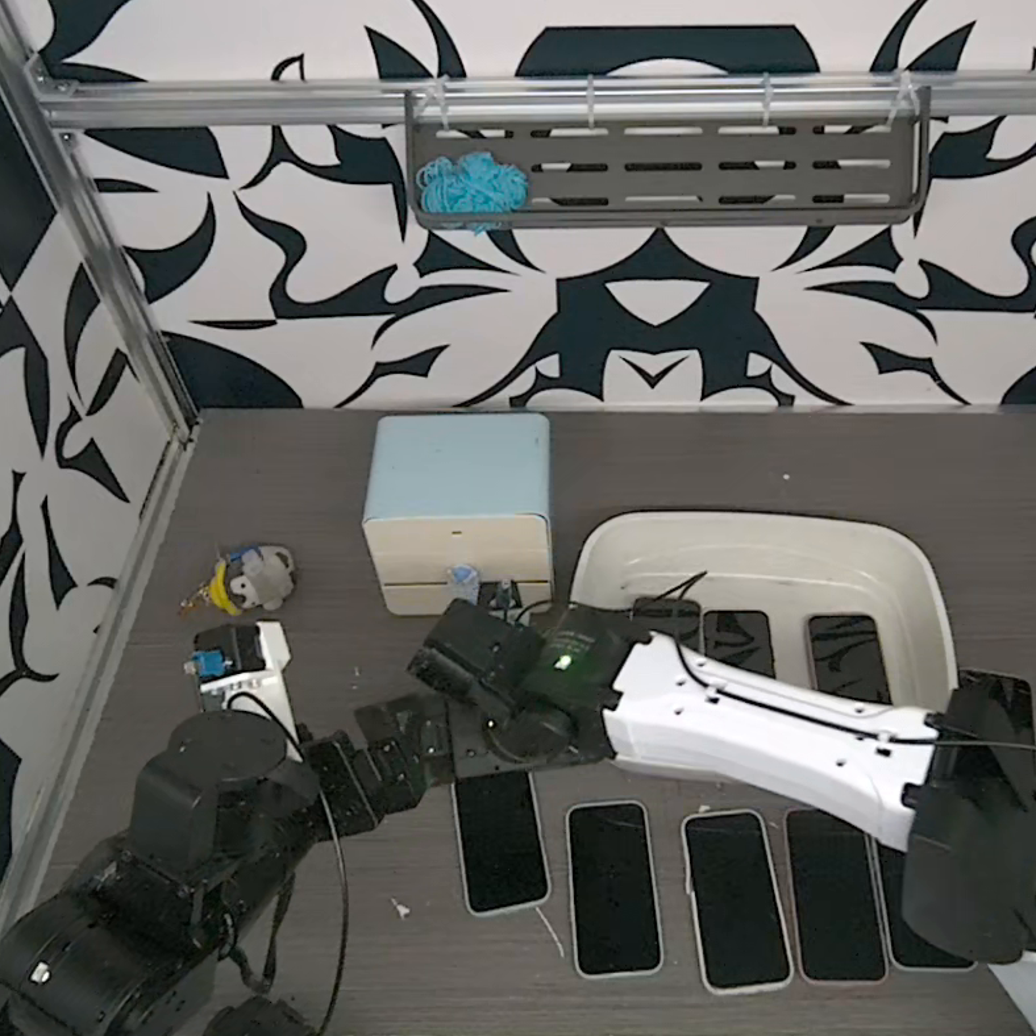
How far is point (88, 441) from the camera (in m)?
1.074
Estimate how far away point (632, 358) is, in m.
1.209
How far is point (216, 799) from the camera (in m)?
0.471
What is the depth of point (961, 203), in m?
1.052
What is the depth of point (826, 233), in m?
1.082
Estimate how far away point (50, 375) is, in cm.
100.0
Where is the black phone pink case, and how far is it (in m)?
(610, 843), 0.885 m
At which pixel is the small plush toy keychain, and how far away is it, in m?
(256, 579), 1.014 m
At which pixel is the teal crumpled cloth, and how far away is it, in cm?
(475, 187), 92.2 cm
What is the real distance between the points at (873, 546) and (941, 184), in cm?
38.3
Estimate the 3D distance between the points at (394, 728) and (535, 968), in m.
0.340
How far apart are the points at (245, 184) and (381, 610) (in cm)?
45.8
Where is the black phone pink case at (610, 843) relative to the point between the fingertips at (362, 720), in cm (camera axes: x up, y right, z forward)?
-14.7, 17.5, 18.6
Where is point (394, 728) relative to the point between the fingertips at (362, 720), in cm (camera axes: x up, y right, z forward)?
1.4, 4.2, -9.3
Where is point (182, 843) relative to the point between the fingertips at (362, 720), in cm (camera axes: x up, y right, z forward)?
-0.9, -2.8, -23.2
